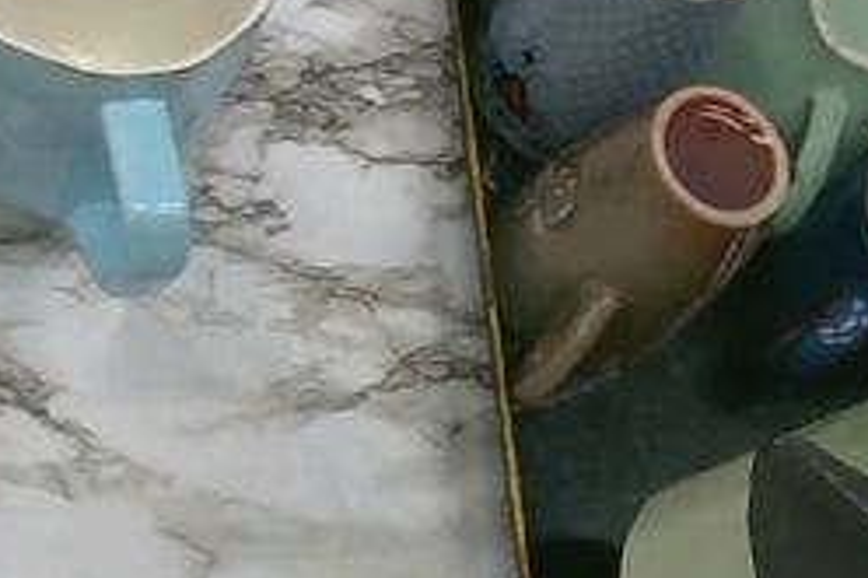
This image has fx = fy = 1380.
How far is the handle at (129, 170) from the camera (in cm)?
30.7
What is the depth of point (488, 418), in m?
0.417
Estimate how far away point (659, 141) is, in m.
0.362
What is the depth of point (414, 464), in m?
0.404
